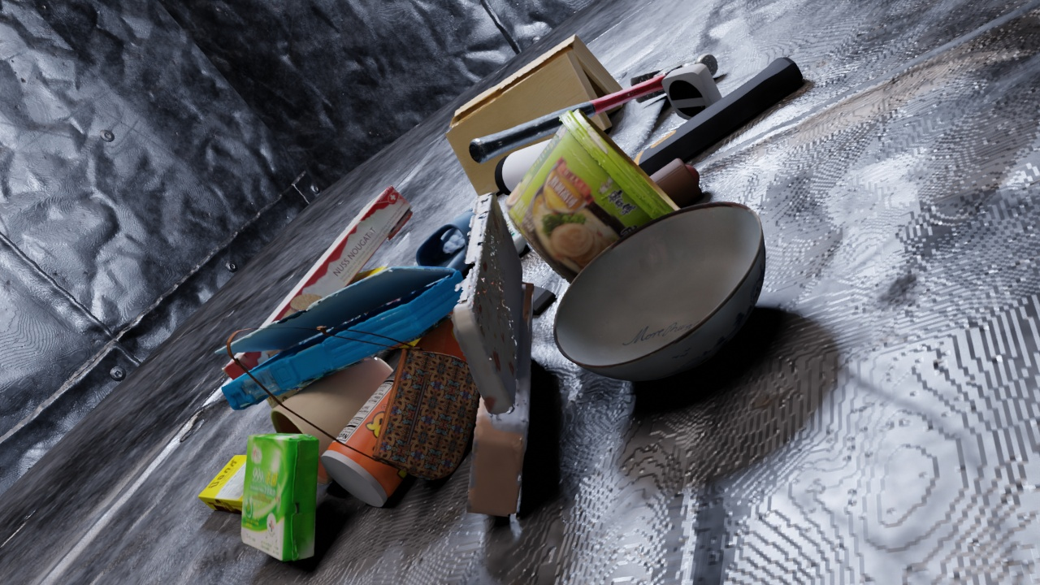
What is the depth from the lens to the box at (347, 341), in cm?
66.1
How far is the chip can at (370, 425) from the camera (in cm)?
63.4
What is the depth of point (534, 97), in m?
1.067
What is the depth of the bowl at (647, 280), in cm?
48.0
